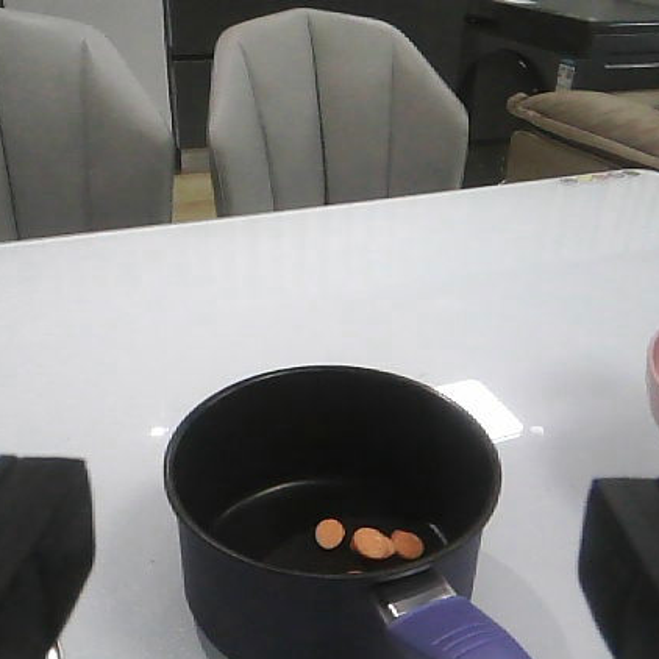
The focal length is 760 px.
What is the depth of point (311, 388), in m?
0.448
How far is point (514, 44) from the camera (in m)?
1.946
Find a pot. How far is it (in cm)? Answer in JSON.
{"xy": [291, 448], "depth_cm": 46.9}
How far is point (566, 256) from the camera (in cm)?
81.7
